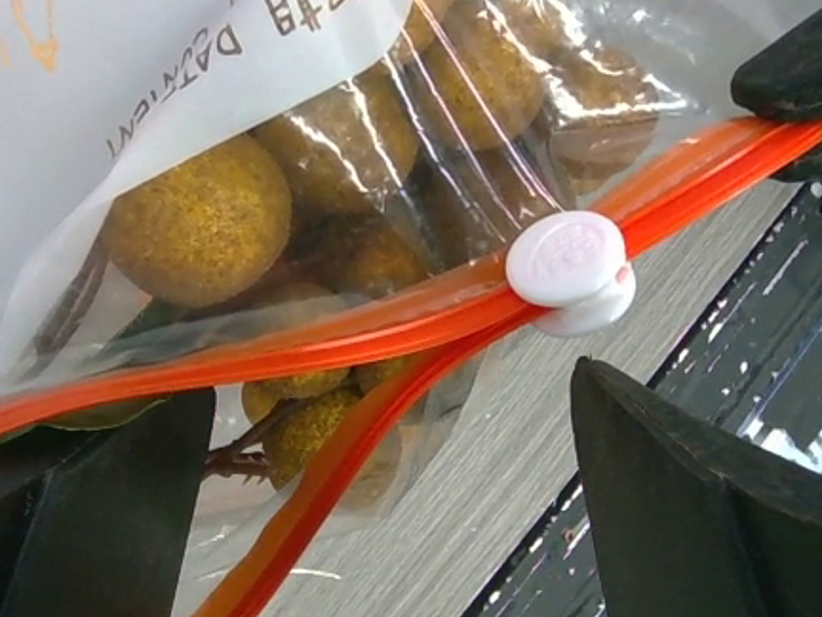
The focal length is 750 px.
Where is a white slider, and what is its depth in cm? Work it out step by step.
Position in the image: (566, 265)
Endpoints: (550, 215), (590, 332)
Size in pixels = sqrt((590 - 550)**2 + (332 - 215)**2) = 124 px
Actual size ~ 1.7 cm
Depth = focal length * actual size / size in pixels = 750 * 1.7 / 124 = 10.3 cm
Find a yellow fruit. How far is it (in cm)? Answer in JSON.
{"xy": [174, 240], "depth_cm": 10.4}
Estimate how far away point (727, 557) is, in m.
0.08
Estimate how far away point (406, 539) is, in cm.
32.8
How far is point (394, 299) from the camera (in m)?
0.10
